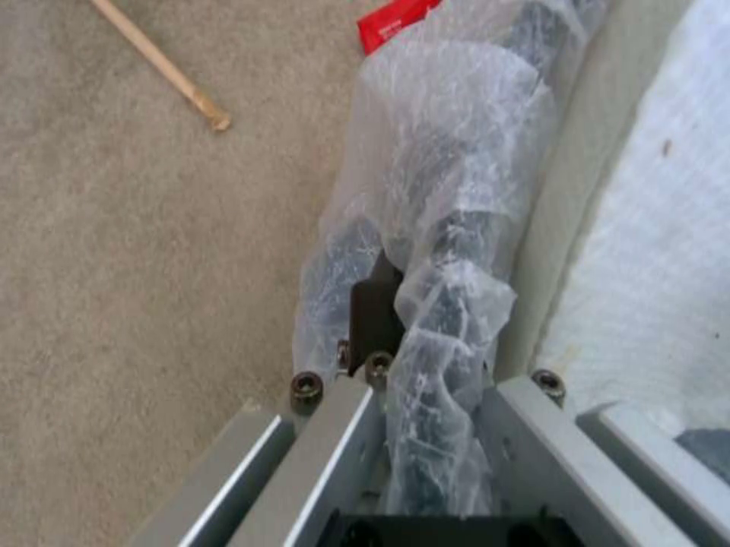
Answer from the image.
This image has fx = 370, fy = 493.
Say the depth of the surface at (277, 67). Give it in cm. 46.2 cm
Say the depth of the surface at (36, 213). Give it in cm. 38.4 cm
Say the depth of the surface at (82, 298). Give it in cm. 37.3 cm
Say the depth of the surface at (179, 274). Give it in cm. 39.3 cm
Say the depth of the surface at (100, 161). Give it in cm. 40.5 cm
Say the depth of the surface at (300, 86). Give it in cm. 46.1 cm
